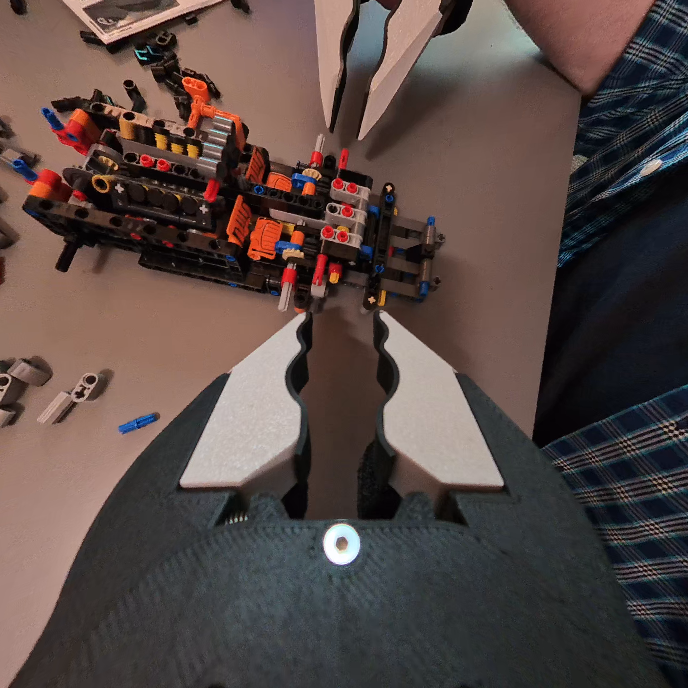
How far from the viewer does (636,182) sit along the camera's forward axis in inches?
7.64

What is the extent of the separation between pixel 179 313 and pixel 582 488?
265mm

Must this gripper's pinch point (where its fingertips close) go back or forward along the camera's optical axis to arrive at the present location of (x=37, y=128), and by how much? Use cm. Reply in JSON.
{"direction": "forward", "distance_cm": 2.3}

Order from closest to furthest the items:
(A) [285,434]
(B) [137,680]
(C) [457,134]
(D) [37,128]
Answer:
(B) [137,680] → (A) [285,434] → (D) [37,128] → (C) [457,134]

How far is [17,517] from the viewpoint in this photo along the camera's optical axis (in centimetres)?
13.7

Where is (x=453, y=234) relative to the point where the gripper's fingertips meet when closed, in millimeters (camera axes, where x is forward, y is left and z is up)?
(57, -79, 64)

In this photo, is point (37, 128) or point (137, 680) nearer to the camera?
point (137, 680)

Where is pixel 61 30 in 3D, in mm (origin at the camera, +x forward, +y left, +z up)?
(190, 186, 206)

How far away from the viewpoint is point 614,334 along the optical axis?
0.589 feet

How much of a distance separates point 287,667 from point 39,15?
35.5cm

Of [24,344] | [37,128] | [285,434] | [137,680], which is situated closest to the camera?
[137,680]

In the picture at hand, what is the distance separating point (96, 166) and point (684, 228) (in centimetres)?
33.2

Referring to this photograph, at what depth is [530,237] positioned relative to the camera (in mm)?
219

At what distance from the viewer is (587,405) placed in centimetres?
18.0

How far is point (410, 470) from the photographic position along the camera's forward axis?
0.217 feet

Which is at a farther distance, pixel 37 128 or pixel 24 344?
pixel 37 128

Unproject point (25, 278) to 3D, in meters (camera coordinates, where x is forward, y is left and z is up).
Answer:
(0.157, 0.174, 0.035)

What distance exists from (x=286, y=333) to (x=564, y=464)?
196mm

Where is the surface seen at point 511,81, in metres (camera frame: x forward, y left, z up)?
(0.248, -0.144, 0.226)

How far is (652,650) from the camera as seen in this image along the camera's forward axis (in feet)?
0.513

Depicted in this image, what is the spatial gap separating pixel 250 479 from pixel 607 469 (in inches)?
7.98

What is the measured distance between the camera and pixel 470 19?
255 millimetres

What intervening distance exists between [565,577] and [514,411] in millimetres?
159

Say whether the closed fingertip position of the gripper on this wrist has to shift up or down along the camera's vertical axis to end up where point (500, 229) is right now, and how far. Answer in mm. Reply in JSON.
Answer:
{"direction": "up", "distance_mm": 71}

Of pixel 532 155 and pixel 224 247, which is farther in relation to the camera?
pixel 532 155

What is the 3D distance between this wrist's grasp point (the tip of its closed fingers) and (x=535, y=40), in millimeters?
306

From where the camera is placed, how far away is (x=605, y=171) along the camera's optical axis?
0.781ft
